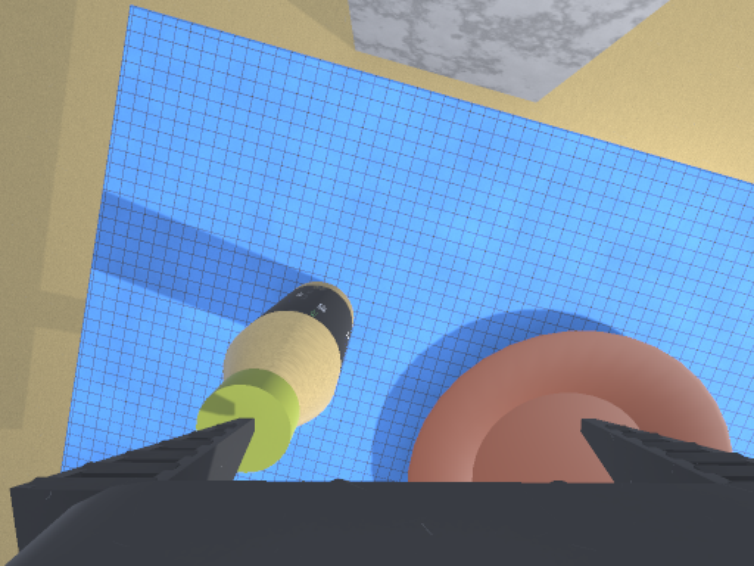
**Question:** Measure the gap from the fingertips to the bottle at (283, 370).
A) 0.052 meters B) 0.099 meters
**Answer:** A

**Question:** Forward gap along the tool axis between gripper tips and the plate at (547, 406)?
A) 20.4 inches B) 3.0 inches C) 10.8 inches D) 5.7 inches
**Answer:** D

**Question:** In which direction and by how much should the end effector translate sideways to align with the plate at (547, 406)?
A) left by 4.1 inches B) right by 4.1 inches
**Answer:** B

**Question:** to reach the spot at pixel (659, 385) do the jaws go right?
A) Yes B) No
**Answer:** A

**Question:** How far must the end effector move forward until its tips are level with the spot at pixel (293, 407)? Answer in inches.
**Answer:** 0.4 inches

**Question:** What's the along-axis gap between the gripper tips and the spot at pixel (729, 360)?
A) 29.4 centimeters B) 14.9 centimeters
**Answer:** B

